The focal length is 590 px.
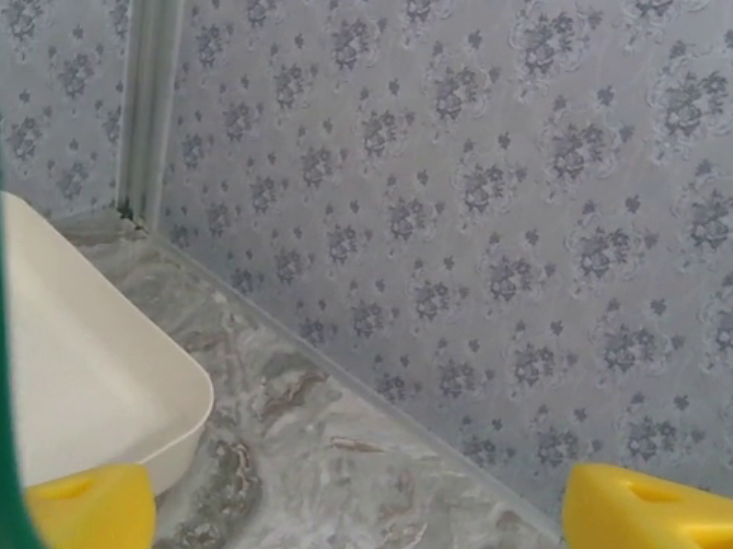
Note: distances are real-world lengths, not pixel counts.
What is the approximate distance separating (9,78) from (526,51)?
491 mm

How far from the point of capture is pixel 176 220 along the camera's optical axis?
773 mm

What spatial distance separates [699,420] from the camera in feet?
1.618

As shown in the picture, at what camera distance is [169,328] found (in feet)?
1.943

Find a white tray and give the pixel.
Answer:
(12, 366)

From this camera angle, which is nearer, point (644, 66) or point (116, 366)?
point (644, 66)

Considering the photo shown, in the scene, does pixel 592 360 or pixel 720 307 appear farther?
pixel 592 360

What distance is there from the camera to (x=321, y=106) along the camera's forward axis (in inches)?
23.41

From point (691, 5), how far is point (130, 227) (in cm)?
62.2

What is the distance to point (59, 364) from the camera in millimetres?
508

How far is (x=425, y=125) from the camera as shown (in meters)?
0.541

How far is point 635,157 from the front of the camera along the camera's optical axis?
1.498 ft

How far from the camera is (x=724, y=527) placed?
0.072m

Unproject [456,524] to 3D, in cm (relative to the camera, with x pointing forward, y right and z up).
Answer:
(50.5, 7.7, -21.3)

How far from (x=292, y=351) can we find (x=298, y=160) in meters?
0.204

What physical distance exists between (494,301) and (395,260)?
11.0cm

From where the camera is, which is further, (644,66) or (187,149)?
(187,149)

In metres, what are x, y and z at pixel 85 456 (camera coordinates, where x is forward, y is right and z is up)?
(0.447, -0.218, -0.141)
